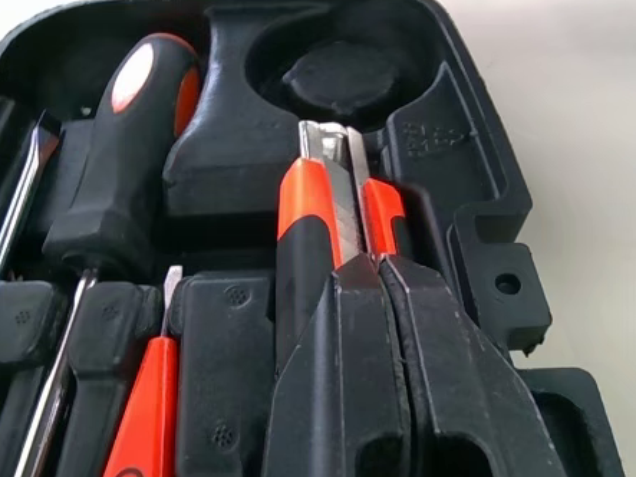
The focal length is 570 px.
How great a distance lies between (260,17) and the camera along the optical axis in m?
0.184

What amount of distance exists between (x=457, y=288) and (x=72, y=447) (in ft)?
0.256

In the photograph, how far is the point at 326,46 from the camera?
18.2 cm

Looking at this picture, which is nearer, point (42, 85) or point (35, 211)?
point (35, 211)

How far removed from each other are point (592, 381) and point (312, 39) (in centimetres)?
13.7

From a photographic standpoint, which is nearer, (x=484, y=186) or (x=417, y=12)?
(x=484, y=186)

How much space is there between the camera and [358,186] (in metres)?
0.128

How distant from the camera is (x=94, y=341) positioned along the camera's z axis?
0.112 m

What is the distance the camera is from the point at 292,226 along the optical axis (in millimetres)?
117

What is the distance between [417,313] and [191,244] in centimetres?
8.4

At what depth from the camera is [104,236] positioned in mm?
127

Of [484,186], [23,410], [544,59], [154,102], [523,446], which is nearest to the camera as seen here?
[523,446]

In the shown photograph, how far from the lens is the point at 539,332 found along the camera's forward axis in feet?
0.332

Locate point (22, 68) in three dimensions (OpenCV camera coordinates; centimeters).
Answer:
(-9.3, -5.3, 17.8)

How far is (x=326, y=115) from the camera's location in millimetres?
162

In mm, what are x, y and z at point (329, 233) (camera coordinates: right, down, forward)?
(2, -1, 114)

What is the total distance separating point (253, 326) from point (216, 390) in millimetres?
15
